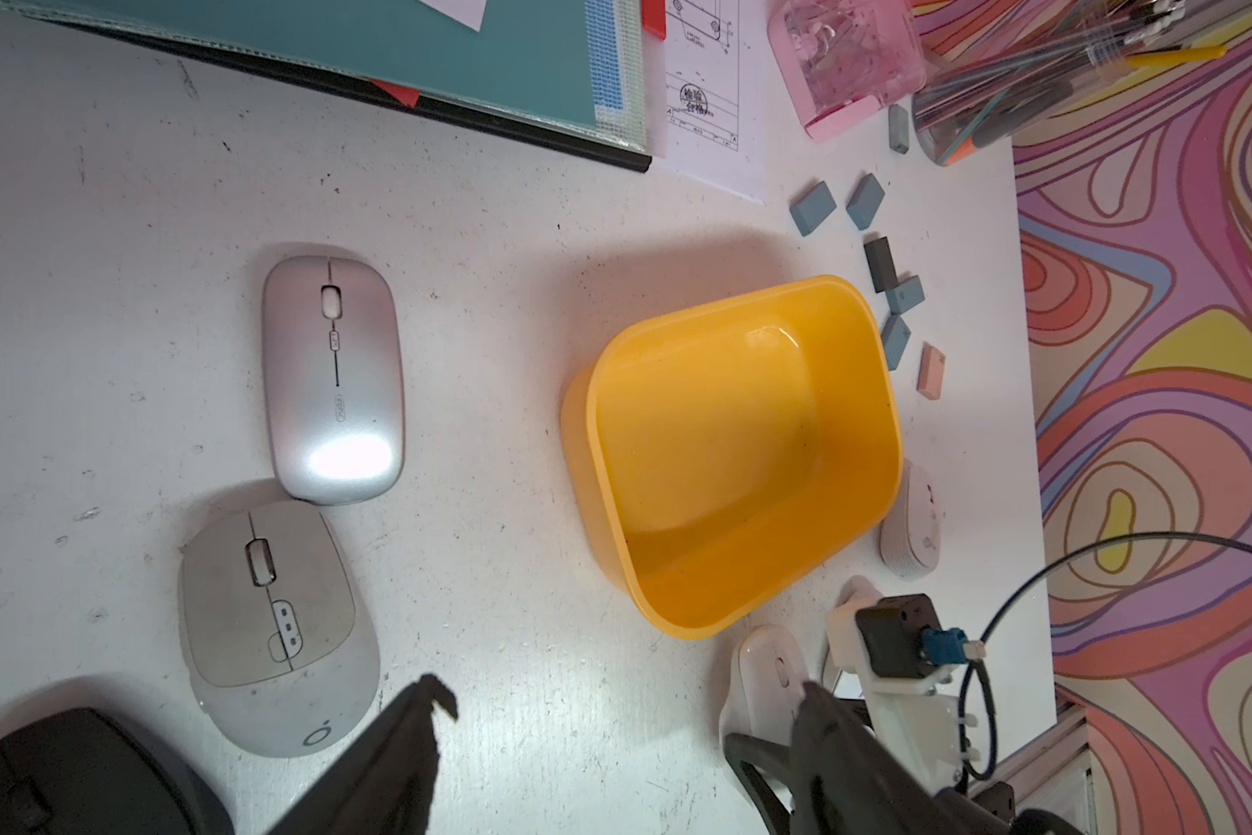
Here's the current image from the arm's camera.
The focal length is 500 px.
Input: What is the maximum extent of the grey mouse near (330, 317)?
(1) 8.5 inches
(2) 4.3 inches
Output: 2
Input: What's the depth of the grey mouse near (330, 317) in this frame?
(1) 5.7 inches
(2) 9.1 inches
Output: 2
